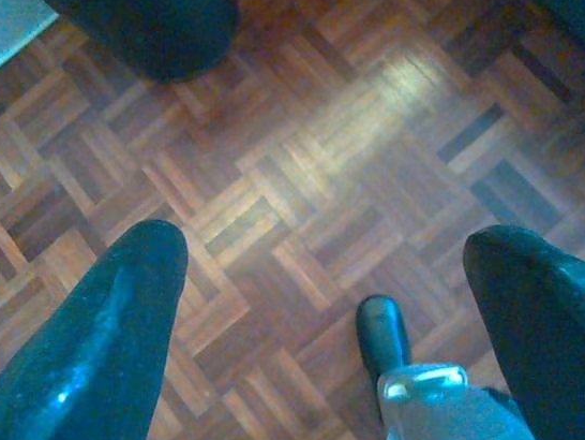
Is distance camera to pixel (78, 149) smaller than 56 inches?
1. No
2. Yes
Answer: 2. Yes
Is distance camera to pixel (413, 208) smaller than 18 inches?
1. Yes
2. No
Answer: 2. No
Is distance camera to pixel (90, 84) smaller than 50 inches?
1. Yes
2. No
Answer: 1. Yes
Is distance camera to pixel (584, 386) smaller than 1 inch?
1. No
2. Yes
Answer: 1. No
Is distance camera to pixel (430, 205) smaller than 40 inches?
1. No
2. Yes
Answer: 2. Yes
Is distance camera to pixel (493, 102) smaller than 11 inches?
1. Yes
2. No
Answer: 2. No
